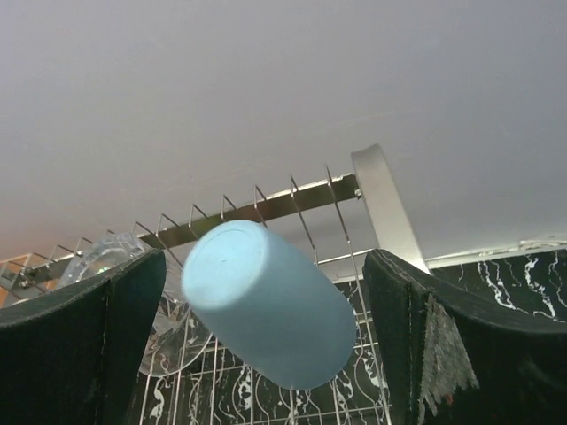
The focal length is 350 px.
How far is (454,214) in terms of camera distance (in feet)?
1.734

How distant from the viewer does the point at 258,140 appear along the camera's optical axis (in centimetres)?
43.7

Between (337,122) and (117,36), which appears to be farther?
(337,122)

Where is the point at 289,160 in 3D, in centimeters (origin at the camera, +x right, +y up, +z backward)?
(0.7, 7.3, -46.1)

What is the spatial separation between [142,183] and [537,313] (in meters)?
0.603

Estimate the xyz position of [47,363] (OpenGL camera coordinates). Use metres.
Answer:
(-0.049, -0.030, -0.071)

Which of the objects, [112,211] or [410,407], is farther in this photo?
[112,211]

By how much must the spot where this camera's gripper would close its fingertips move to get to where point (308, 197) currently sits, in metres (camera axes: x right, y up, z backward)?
(0.028, 0.032, -0.139)

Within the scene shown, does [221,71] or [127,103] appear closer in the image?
[221,71]

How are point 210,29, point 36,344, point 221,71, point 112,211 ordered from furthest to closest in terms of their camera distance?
point 112,211, point 221,71, point 210,29, point 36,344

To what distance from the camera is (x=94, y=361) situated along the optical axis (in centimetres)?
8.9

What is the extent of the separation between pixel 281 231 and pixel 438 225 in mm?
251

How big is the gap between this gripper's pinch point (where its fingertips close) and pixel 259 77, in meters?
0.281

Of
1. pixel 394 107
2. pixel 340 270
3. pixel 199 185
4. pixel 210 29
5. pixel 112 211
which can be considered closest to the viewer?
pixel 210 29

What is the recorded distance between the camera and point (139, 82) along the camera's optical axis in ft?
1.261

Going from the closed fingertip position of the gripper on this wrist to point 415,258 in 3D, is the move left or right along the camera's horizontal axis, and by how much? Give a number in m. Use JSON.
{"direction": "right", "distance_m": 0.073}

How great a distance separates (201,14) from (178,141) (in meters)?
0.159

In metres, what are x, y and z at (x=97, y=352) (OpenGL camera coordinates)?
(-0.049, -0.036, -0.091)

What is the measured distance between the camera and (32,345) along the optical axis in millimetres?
67

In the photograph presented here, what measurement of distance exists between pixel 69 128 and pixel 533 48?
528mm

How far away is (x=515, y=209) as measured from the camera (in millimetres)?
516

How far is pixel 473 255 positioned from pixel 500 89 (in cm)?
30.4

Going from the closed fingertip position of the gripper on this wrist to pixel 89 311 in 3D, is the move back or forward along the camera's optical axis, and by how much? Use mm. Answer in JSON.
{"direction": "back", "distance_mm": 62}

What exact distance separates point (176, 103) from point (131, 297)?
0.337 meters

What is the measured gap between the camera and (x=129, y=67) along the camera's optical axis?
37.2cm

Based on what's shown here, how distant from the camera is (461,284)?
22.16 inches

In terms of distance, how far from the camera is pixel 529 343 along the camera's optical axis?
54 mm
